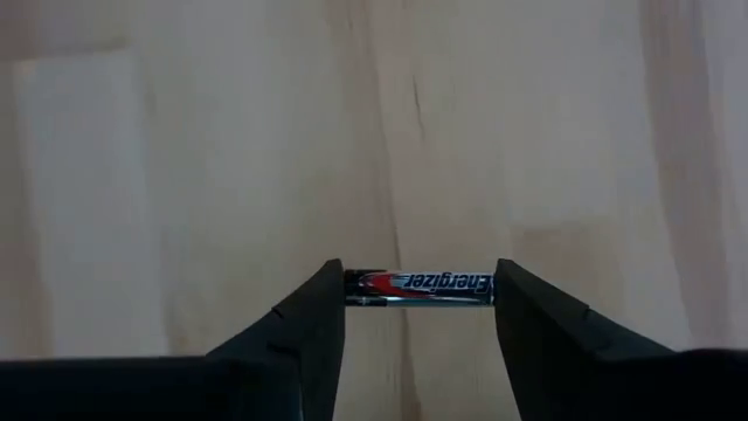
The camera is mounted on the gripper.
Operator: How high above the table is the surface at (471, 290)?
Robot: ~50 mm
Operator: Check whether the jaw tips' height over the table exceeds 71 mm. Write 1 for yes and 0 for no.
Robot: 0
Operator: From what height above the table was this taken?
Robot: ~147 mm
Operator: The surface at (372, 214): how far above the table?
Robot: ~0 mm
